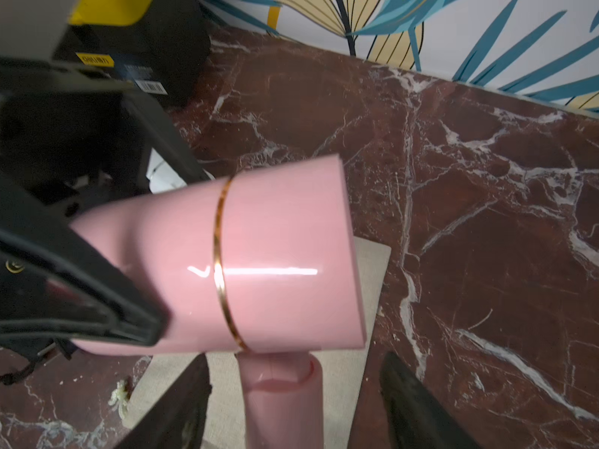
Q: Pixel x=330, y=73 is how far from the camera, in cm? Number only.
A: 40.3
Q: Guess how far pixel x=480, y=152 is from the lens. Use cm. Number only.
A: 33.9
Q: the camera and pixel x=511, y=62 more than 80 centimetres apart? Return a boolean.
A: false
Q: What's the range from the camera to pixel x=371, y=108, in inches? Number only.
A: 14.7
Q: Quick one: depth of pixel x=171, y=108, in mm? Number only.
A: 395
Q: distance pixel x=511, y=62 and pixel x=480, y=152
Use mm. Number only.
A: 143
